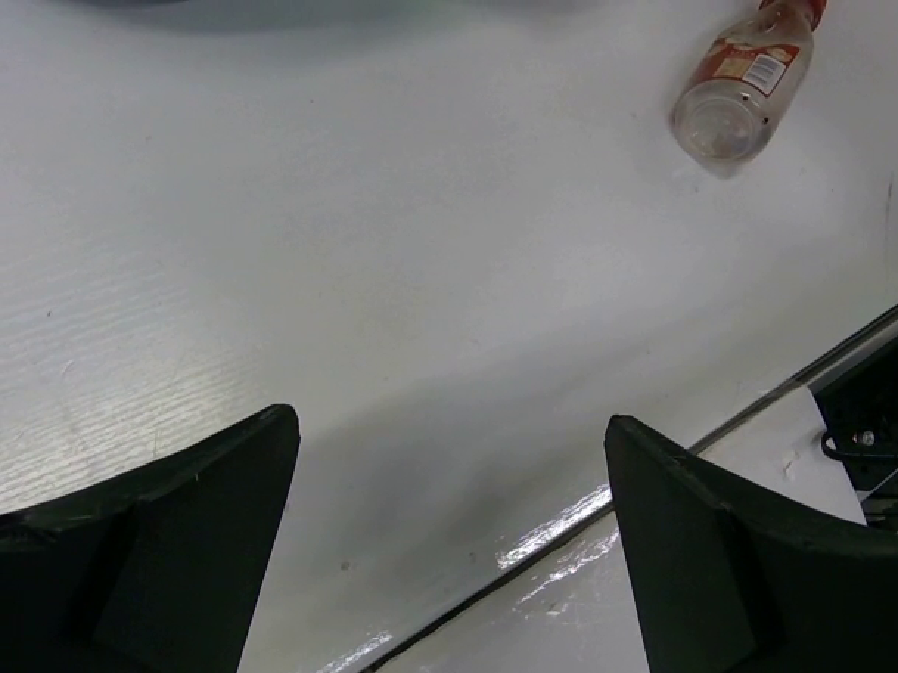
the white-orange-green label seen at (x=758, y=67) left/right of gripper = right
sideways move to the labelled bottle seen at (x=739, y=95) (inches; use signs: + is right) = 6.2
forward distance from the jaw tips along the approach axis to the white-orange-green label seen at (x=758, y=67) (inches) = 10.3
